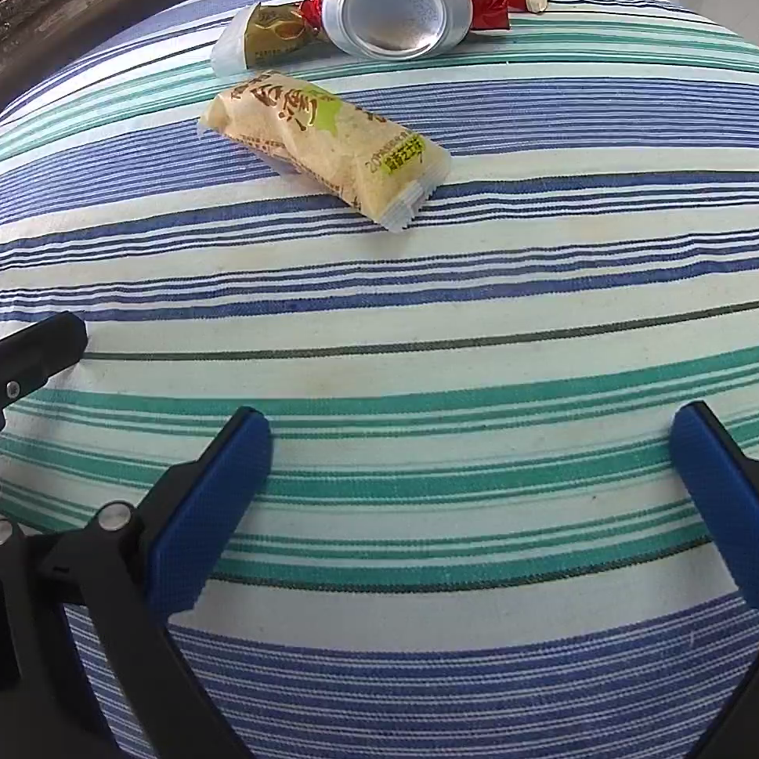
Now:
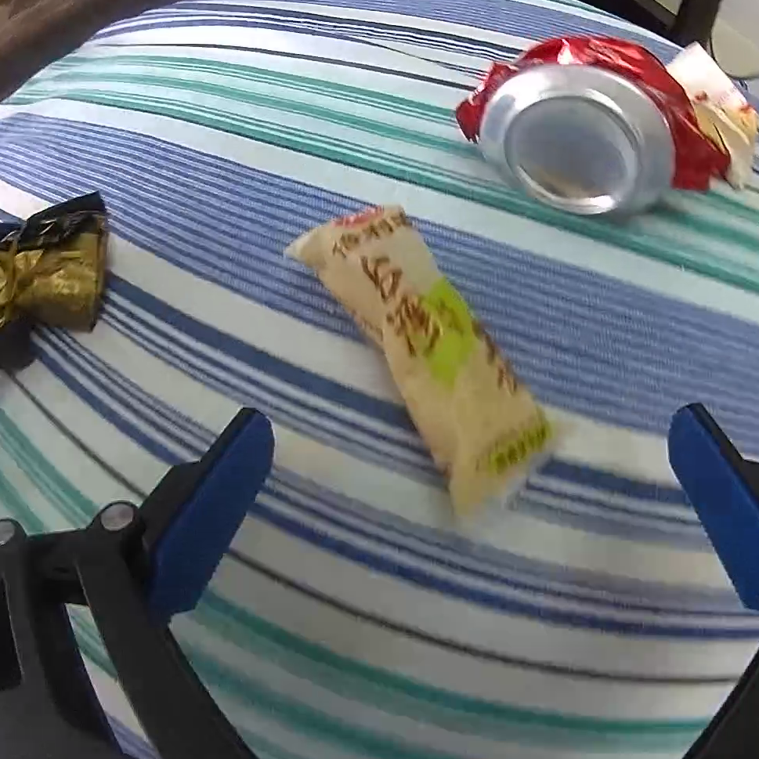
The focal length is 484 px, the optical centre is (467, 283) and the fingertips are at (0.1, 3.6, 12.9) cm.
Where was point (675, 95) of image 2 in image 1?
out of view
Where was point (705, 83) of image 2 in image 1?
out of view
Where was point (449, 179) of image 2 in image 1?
[312, 73]
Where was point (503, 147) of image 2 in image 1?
[343, 30]
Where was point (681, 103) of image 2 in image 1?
out of view
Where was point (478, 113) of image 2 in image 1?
[317, 10]
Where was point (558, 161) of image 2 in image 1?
[386, 22]
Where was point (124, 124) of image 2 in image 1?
[44, 153]
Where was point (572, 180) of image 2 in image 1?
[400, 34]
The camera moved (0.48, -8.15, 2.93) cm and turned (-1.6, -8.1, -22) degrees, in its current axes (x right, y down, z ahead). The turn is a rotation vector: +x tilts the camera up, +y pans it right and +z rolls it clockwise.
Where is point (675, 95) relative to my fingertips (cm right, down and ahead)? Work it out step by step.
In image 1: out of view, so can't triangulate
Estimated depth ≈ 14.2 cm
Right of the camera ≈ 7.0 cm
Down from the camera ≈ -6.3 cm
Offset = (right, down, depth) − fingertips = (7.0, -6.3, 14.2) − (0.1, 3.6, 12.9) = (6.9, -9.9, 1.3) cm
Between the fingers? no
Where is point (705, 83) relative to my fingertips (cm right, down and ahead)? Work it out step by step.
In image 1: out of view, so can't triangulate
Estimated depth ≈ 20.8 cm
Right of the camera ≈ 12.1 cm
Down from the camera ≈ -10.1 cm
Offset = (right, down, depth) − fingertips = (12.1, -10.1, 20.8) − (0.1, 3.6, 12.9) = (12.0, -13.7, 7.9) cm
Between the fingers? no
